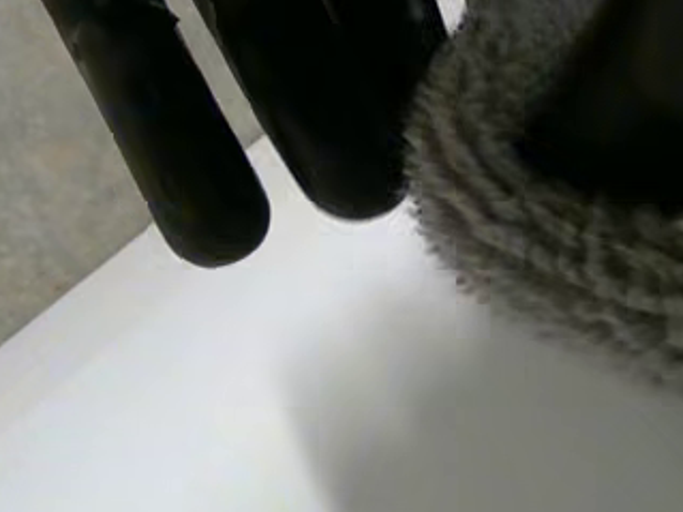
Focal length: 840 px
the depth at the spot at (50, 403) (m)? Round it. Just the number.
=> 0.40
What's the camera's distance to the spot at (208, 335) (m)? Round it. Just the number.
=> 0.35
The spot at (80, 251) is how far from the camera (m)? Round it. Just the number.
=> 0.54
Is the spot at (39, 418) at a shallower depth than the spot at (37, 253)?
=> yep
